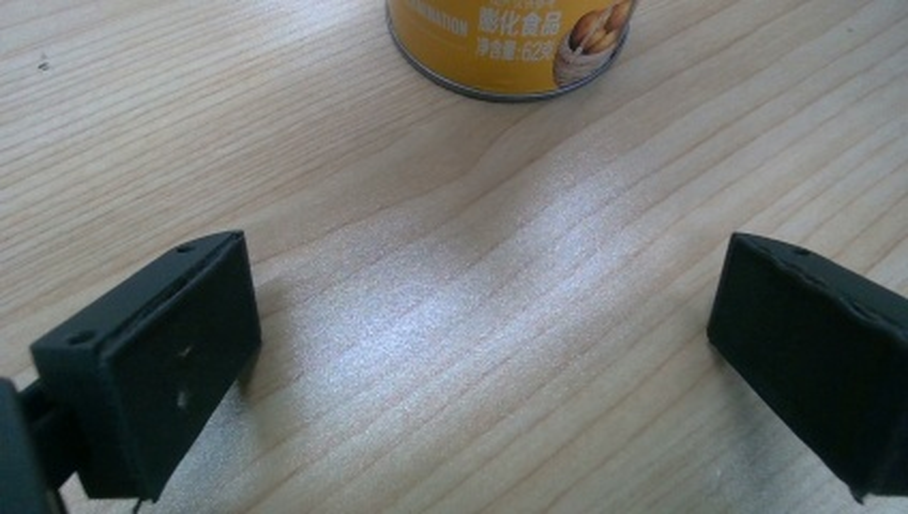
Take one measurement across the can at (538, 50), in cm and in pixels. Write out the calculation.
Physical size ~ 5.8 cm
Endpoints: (401, 50), (619, 50)
Apparent size = 619 - 401 = 218 px
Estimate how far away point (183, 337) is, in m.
0.06
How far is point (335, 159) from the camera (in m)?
0.11
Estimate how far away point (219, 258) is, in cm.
7.3
